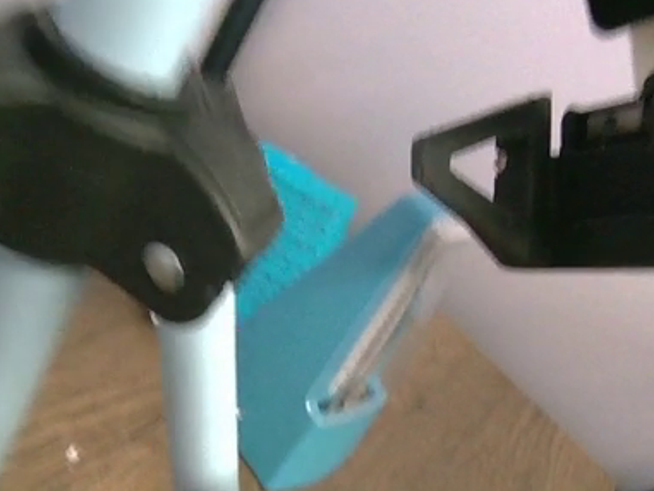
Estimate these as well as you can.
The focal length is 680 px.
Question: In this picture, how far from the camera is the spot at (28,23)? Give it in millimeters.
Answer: 94 millimeters

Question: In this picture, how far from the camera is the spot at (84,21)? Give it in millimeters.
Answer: 91 millimeters

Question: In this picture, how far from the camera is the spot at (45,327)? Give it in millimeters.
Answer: 120 millimeters

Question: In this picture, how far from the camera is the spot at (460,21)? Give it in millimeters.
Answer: 744 millimeters

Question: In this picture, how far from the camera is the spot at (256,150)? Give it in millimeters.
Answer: 112 millimeters

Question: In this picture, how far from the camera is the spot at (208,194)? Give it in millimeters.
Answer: 95 millimeters

